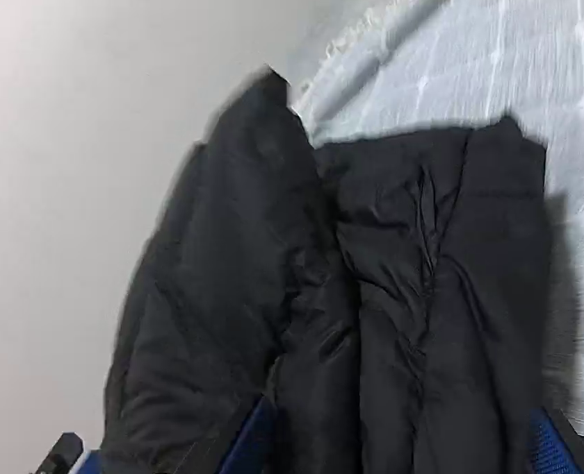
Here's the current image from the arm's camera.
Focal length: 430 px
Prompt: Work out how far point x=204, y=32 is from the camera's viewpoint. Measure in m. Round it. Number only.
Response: 1.25

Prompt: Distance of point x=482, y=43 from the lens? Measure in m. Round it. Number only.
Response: 0.17

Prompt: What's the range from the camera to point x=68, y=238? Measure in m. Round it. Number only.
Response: 1.06

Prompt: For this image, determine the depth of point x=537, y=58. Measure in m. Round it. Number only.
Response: 0.14

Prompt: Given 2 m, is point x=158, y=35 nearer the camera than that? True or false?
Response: true

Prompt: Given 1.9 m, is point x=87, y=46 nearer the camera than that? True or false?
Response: true

